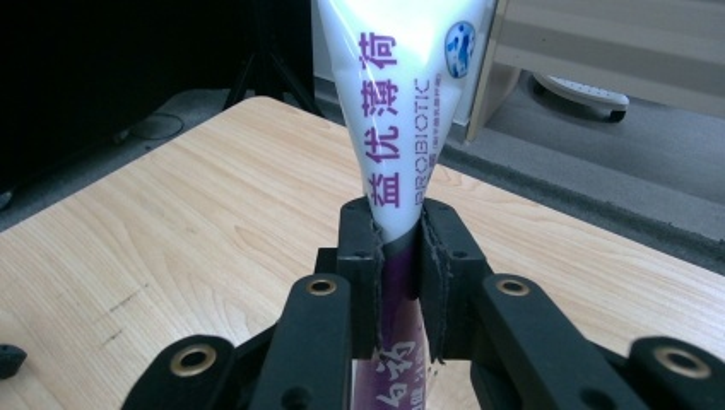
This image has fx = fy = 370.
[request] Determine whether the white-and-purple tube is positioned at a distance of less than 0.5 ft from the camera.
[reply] yes
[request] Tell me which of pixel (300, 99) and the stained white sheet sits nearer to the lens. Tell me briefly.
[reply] I can't see the stained white sheet here.
